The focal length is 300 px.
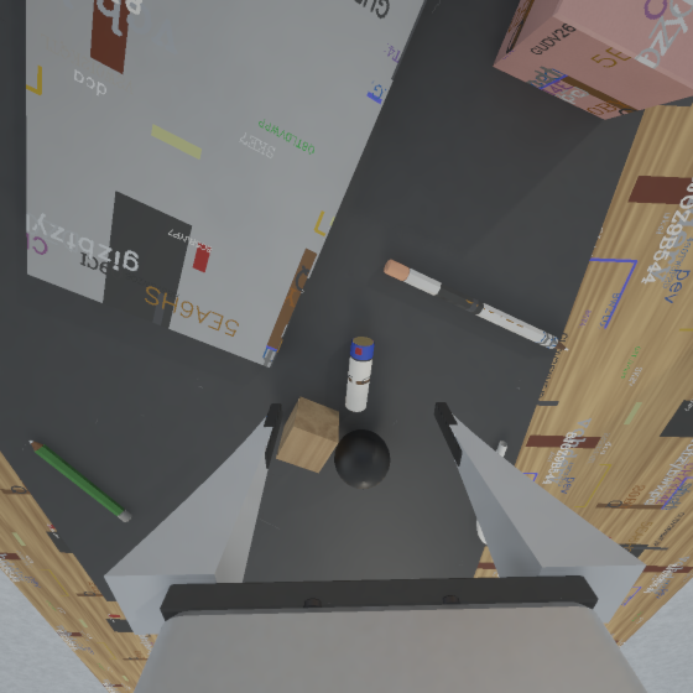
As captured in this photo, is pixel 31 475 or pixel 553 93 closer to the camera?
pixel 553 93

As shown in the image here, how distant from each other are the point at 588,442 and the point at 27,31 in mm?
391

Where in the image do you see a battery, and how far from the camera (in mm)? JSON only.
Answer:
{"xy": [359, 373], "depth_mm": 190}

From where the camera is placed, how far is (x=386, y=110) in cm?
14.1

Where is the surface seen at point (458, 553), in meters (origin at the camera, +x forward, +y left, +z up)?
(0.305, -0.113, -0.209)

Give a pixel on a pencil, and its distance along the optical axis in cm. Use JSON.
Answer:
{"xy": [470, 305], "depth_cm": 17.7}

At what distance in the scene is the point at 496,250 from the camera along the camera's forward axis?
170 millimetres

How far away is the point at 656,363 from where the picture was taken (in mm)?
206

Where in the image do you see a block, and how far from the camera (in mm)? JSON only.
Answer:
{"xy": [309, 434], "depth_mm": 191}

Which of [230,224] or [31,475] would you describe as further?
[31,475]

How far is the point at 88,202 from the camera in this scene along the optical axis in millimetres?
145

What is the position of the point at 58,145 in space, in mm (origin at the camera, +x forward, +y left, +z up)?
(135, 128, 89)

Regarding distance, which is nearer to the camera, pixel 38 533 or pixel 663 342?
pixel 663 342

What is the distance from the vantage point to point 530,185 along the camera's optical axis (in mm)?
155

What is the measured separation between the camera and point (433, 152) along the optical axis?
0.487ft

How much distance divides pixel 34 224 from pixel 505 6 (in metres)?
0.235

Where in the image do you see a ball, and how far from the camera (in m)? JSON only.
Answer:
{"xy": [361, 459], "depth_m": 0.197}

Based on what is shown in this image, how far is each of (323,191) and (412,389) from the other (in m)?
0.137

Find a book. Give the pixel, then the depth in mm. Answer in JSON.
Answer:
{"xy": [199, 151], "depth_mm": 136}

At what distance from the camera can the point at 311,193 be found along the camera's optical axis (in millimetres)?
144

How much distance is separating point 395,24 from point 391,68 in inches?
0.52

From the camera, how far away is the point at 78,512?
0.275 metres
